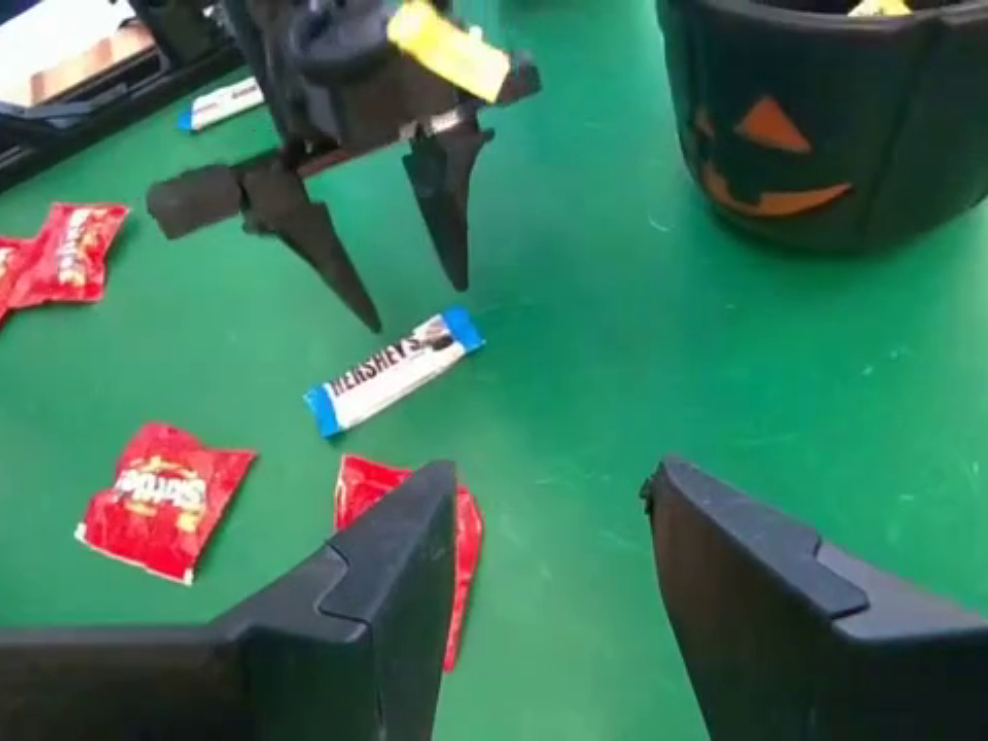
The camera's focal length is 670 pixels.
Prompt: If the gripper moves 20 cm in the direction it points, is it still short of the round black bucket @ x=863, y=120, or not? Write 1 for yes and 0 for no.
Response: 0

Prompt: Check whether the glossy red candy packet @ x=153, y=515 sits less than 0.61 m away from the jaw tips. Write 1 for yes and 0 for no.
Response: 1

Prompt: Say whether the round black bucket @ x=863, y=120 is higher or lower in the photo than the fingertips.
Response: higher

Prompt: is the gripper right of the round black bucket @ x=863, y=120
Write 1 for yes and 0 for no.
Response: 0

